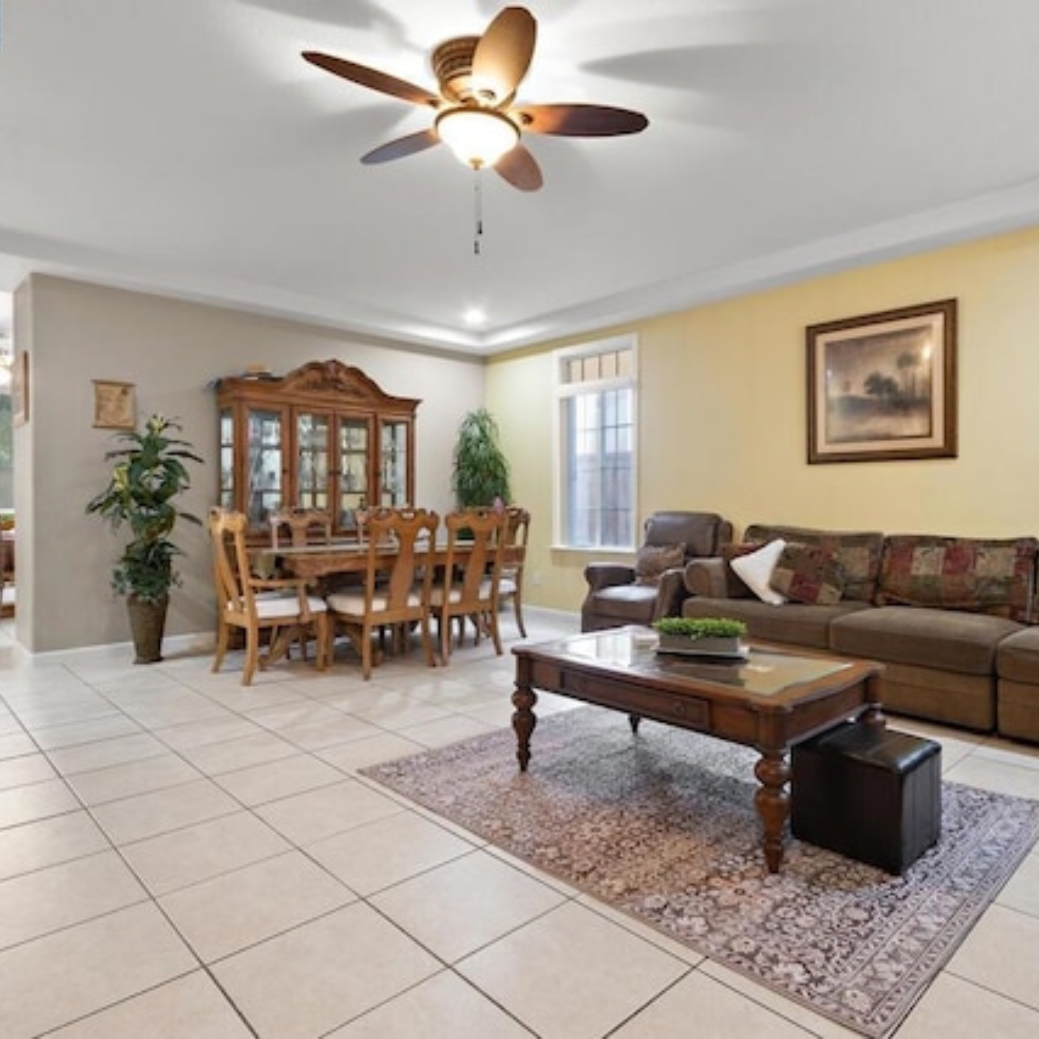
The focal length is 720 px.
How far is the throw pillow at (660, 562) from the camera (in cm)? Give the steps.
Endpoints: (636, 563), (685, 563)
True size: about 36.4 cm
Apparent size = 685 - 636 = 49 px
Distance = focal length * true size / apparent size = 720 * 36.4 / 49 = 534.9 cm
